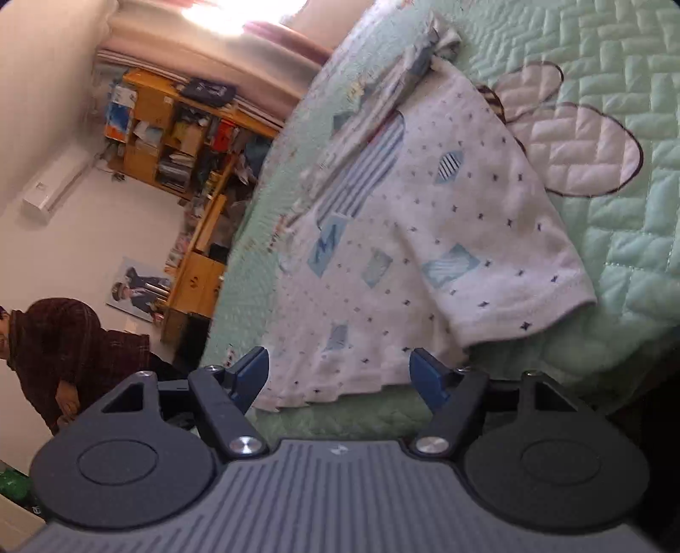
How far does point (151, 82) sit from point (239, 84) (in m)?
0.751

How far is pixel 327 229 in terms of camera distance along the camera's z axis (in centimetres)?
39.9

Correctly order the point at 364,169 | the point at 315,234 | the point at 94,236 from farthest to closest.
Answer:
the point at 94,236 > the point at 315,234 > the point at 364,169

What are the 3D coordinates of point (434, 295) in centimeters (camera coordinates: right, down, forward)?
(5.5, 1.1, 18.2)

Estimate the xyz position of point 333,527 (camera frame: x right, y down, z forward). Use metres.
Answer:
(-0.001, 0.037, 0.036)

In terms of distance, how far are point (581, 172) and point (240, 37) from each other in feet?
8.729

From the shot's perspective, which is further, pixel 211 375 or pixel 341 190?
pixel 341 190

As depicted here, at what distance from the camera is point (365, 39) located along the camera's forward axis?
0.835 meters

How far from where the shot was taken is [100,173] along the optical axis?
2262 mm

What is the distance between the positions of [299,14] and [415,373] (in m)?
2.700

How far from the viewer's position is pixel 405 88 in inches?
12.07

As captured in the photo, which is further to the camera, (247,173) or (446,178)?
(247,173)

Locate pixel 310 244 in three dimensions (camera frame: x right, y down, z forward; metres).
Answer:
(-0.040, -0.045, 0.435)

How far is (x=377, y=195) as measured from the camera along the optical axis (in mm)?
308

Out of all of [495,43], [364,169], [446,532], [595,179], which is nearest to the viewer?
[446,532]

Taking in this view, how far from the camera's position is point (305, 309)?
1.217 ft

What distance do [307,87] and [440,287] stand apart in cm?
251.6

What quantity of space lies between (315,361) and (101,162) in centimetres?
329.1

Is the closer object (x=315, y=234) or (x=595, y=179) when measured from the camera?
(x=595, y=179)

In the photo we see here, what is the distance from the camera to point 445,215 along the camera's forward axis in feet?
0.679

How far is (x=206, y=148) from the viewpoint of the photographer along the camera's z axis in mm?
2373

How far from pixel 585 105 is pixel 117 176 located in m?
3.262

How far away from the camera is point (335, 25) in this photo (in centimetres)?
189.1
